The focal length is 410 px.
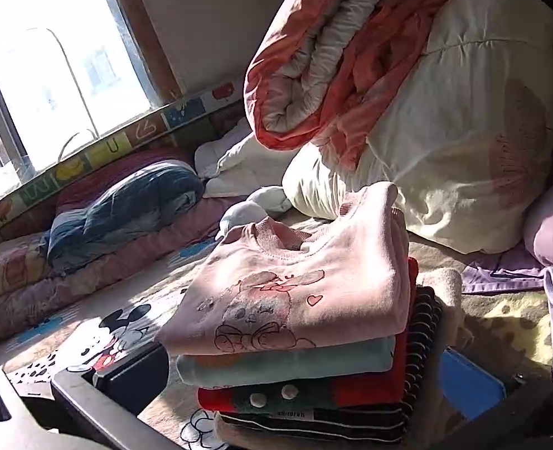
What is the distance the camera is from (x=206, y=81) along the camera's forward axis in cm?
164.2

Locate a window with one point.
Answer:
(3, 39)

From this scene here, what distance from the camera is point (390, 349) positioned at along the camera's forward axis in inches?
10.59

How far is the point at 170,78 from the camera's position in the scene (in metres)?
1.607

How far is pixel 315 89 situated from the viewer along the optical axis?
741 mm

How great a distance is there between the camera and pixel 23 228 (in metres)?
1.505

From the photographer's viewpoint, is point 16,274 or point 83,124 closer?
point 16,274

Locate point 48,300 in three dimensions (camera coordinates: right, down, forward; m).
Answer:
(-0.720, 0.224, 1.153)

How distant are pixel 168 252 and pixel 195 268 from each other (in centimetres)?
23.8

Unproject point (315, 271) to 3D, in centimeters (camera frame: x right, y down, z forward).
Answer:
(3.0, 3.6, 32.0)

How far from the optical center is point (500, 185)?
497 mm

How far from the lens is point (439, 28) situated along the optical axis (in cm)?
57.6

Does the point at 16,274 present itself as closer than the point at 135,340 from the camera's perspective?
No

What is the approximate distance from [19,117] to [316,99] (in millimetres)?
1474

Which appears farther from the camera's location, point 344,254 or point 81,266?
point 81,266

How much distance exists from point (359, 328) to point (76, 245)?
1.159 meters

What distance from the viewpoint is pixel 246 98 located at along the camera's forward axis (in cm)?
79.1

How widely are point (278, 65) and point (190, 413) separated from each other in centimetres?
61.3
